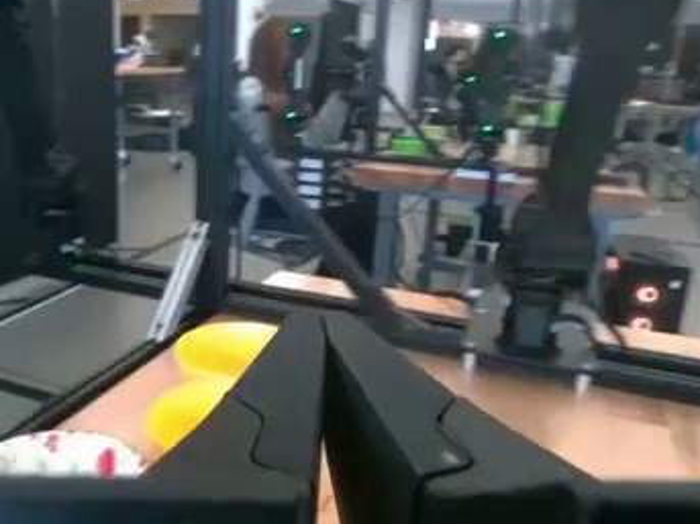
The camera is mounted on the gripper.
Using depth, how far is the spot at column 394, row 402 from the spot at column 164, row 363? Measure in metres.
0.685

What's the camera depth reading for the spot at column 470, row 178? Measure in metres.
1.987

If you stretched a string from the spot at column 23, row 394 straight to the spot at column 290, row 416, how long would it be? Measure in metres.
2.601

